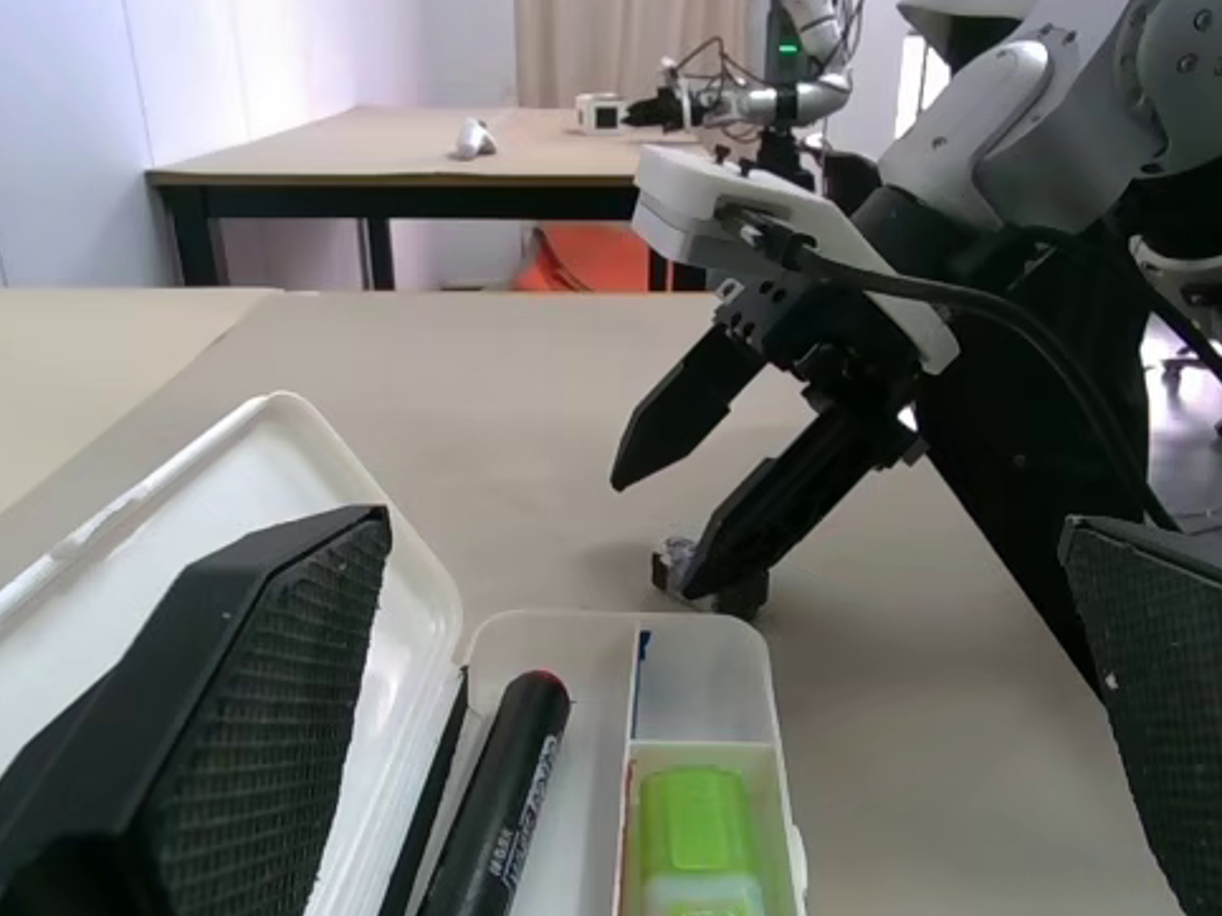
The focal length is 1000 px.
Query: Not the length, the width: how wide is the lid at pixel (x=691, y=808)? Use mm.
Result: 24 mm
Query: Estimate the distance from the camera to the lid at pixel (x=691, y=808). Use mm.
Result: 215 mm
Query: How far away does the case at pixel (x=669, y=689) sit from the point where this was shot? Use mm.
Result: 282 mm
